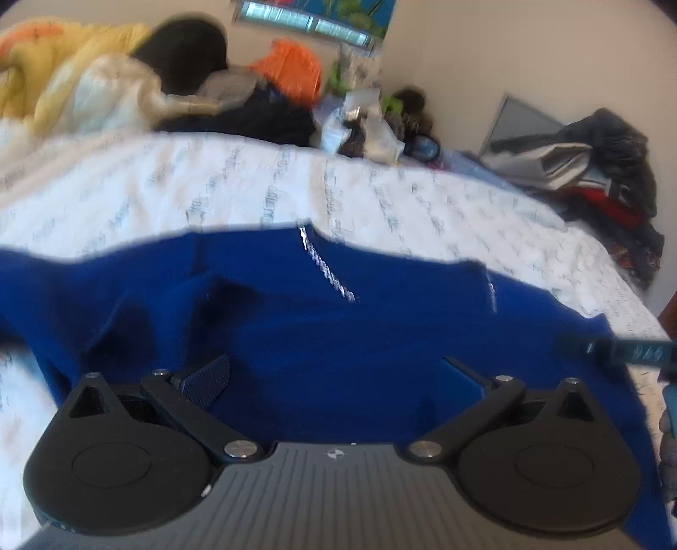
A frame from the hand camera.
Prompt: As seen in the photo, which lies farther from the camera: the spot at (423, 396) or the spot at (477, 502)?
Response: The spot at (423, 396)

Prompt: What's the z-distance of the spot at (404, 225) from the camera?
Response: 339 mm

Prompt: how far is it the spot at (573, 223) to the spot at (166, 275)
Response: 1727 mm

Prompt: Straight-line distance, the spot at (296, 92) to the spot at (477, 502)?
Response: 1310 mm

